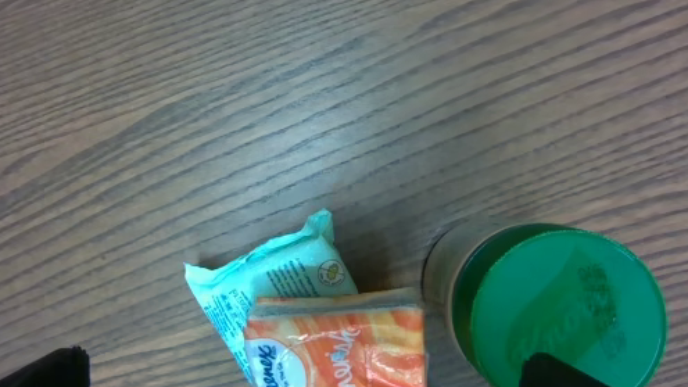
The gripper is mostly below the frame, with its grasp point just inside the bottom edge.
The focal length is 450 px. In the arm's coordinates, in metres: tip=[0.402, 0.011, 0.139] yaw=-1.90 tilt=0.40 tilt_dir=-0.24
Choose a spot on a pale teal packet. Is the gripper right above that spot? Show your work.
Pale teal packet: at (293, 268)
Going straight down, the gripper lands at: (316, 279)
Offset right in the picture ≈ -0.011 m
Offset up in the picture ≈ 0.005 m
Picture right, in the arm's axes = (cos(yaw), sin(yaw)) = (cos(-1.90), sin(-1.90)) = (-0.323, -0.946)
Picture up, in the arm's axes = (-sin(yaw), cos(yaw)) = (0.946, -0.323)
Move = offset right × picture right + offset up × picture up = -0.011 × (-0.323, -0.946) + 0.005 × (0.946, -0.323) = (0.008, 0.009) m
Goal = tip + move = (0.402, 0.011) + (0.008, 0.009) = (0.410, 0.020) m
Distance to move = √(0.008² + 0.009²) = 0.012 m
Lined up (within 0.02 m)? 0.012 < 0.02, so yes
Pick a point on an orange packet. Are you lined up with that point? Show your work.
Orange packet: at (333, 347)
Going straight down, the gripper lands at: (316, 279)
Offset right in the picture ≈ 0.007 m
Offset up in the picture ≈ -0.022 m
Picture right, in the arm's axes = (cos(yaw), sin(yaw)) = (cos(-1.90), sin(-1.90)) = (-0.323, -0.946)
Picture up, in the arm's axes = (-sin(yaw), cos(yaw)) = (0.946, -0.323)
Move = offset right × picture right + offset up × picture up = 0.007 × (-0.323, -0.946) + (-0.022) × (0.946, -0.323) = (-0.023, 0.000) m
Goal = tip + move = (0.402, 0.011) + (-0.023, 0.000) = (0.379, 0.011) m
Distance to move = √((-0.023)² + 0.000²) = 0.023 m
Lined up (within 0.02 m)? 0.023 ≥ 0.02, so no
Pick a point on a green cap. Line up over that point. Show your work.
Green cap: at (568, 300)
Going straight down, the gripper lands at: (316, 279)
Offset right in the picture ≈ 0.085 m
Offset up in the picture ≈ 0.004 m
Picture right, in the arm's axes = (cos(yaw), sin(yaw)) = (cos(-1.90), sin(-1.90)) = (-0.323, -0.946)
Picture up, in the arm's axes = (-sin(yaw), cos(yaw)) = (0.946, -0.323)
Move = offset right × picture right + offset up × picture up = 0.085 × (-0.323, -0.946) + 0.004 × (0.946, -0.323) = (-0.024, -0.082) m
Goal = tip + move = (0.402, 0.011) + (-0.024, -0.082) = (0.378, -0.071) m
Distance to move = √((-0.024)² + (-0.082)²) = 0.085 m
Lined up already (within 0.02 m)? 0.085 ≥ 0.02, so no
